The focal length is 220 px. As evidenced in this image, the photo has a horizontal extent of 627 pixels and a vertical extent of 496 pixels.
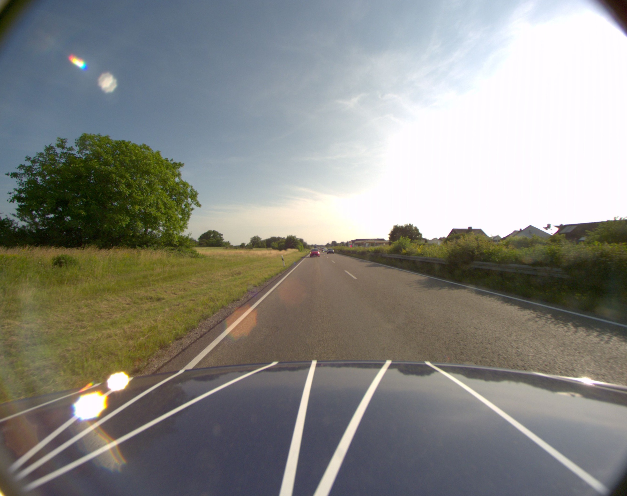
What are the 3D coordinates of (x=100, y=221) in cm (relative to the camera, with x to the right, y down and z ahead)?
(-1740, -236, 1789)

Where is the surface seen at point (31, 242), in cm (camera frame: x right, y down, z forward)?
(-2334, -68, 1811)

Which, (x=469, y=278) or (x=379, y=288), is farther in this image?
(x=469, y=278)

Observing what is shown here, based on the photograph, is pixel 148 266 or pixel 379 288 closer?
pixel 379 288

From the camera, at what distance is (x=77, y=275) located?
30.8 ft

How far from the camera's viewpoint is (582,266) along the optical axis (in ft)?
18.0

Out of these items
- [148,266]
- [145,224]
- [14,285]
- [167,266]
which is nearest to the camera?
[14,285]

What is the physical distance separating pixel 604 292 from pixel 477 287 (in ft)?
11.4

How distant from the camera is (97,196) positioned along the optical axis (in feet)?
58.0

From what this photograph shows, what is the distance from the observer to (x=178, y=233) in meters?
21.2

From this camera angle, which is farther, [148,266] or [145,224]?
[145,224]

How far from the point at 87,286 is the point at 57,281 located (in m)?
1.42

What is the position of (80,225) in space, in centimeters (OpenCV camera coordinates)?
(-1970, -209, 1849)

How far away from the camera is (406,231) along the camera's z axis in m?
63.0

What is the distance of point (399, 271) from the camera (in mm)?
14048

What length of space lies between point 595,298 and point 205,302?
1015 centimetres

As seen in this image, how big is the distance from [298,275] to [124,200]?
57.3 ft

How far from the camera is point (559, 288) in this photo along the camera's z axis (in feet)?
20.2

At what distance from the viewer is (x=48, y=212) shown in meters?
16.7

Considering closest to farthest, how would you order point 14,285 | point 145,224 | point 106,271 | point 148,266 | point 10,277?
point 14,285
point 10,277
point 106,271
point 148,266
point 145,224

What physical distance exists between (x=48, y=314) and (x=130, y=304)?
172 cm

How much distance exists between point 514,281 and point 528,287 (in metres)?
0.51

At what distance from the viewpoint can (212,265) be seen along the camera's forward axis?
17288 millimetres
